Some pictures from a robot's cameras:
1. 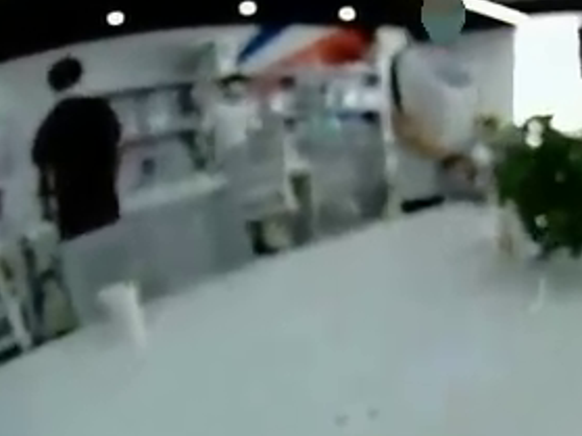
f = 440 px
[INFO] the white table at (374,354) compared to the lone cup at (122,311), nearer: The white table
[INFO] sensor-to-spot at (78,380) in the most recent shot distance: 61.4 centimeters
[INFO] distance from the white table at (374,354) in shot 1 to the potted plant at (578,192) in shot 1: 43.3 centimeters
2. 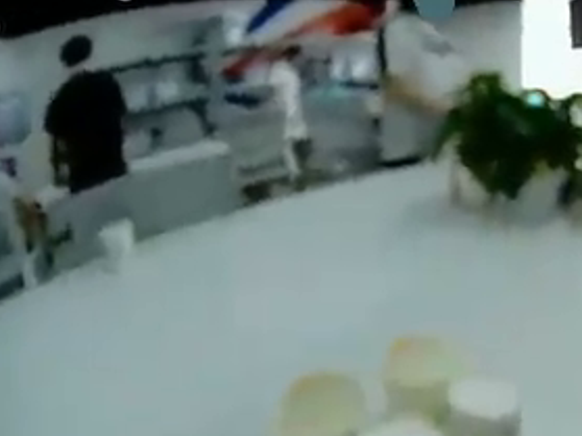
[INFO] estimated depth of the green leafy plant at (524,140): 73.3 centimeters
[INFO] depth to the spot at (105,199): 103.9 centimeters
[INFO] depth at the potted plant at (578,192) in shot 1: 62.3 centimeters
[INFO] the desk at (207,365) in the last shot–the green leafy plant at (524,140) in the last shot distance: 65.7 centimeters
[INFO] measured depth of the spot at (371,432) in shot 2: 24.4 centimeters
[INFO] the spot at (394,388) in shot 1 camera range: 46.9 centimeters
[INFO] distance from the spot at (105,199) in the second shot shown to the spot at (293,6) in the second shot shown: 490.8 centimeters
